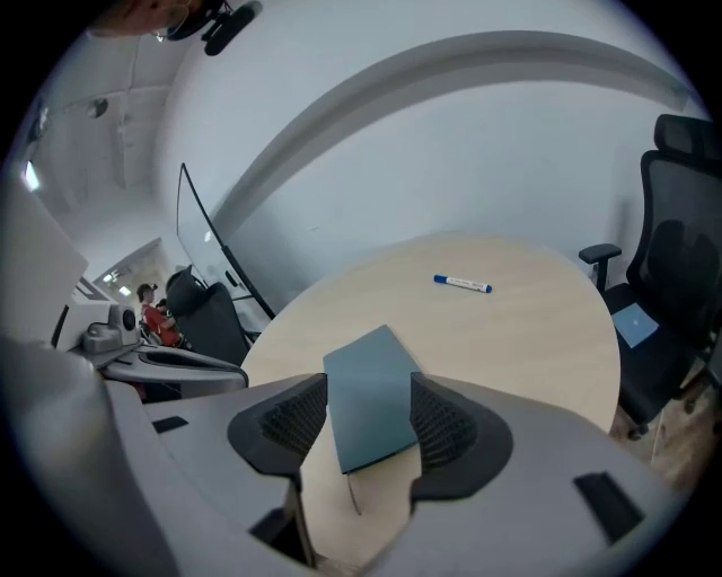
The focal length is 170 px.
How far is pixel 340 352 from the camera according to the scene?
1.149 feet

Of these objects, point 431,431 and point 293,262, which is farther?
point 293,262

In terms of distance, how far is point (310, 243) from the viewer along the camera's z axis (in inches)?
42.32

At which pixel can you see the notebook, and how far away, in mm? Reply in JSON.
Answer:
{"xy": [368, 401], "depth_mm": 229}

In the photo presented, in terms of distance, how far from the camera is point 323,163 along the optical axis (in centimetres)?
76.2

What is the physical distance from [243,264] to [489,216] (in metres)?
1.932

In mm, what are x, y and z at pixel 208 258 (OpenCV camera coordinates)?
(-1103, -215, 965)

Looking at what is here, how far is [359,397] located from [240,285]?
0.985 m

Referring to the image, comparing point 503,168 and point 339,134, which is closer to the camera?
point 503,168

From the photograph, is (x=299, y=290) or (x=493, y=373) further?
(x=299, y=290)

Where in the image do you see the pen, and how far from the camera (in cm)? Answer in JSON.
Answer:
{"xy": [461, 282], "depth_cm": 36.4}

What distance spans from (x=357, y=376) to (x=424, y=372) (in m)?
0.115

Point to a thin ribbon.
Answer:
[351,495]

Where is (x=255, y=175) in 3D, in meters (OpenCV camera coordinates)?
(-0.676, -0.718, 0.856)

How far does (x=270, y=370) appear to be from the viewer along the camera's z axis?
1.317ft

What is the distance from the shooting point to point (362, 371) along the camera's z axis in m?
0.284

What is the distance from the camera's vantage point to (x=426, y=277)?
46.8 centimetres

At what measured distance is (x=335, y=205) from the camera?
877mm

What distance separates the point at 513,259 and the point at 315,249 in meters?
1.036

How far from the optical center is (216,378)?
8.9 centimetres
